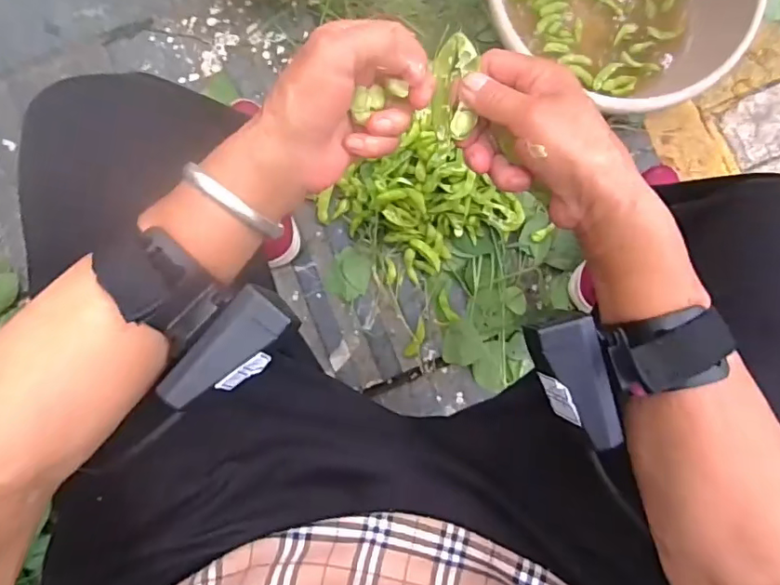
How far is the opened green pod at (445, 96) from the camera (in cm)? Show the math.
Edge pixels: (459, 31), (454, 141)
Actual size ≈ 6.4 cm
Size in the image = √((459 - 454)² + (141 - 31)²) = 110 px
Focal length ≈ 530 px
Distance = focal length × actual size / size in the image = 530 × 6.4 / 110 = 30.8 cm
